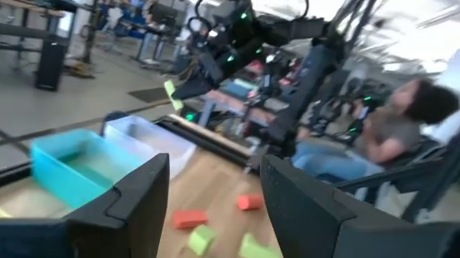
If a curtain were drawn across the photo starting from the left edge, would the teal bin at pixel (81, 163) be hidden before the centre is?
Answer:
yes
To centre the teal bin at pixel (81, 163), which direction would be counterproductive to pan, left or right?
Answer:
right
